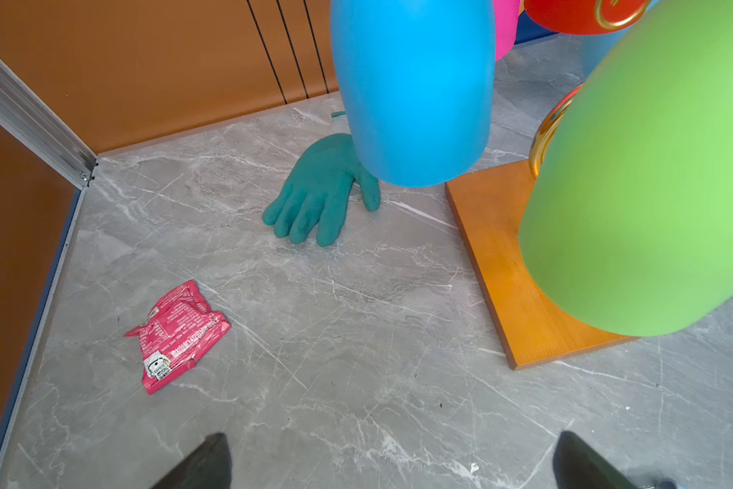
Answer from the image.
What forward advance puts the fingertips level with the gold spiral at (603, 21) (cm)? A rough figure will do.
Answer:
Looks like 14 cm.
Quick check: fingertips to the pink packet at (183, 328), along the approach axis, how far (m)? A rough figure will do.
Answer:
0.21 m ahead.
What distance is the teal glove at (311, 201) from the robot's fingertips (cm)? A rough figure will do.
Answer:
The gap is 34 cm.
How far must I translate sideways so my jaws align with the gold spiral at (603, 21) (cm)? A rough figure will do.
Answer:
For the gold spiral at (603, 21): 11 cm right.
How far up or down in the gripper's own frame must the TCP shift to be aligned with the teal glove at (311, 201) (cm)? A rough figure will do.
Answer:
Go 3 cm down.
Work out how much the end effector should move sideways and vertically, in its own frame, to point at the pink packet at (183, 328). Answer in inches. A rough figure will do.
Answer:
You'd move 8 in left and 5 in down.
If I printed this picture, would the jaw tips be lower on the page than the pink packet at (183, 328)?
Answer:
Yes.
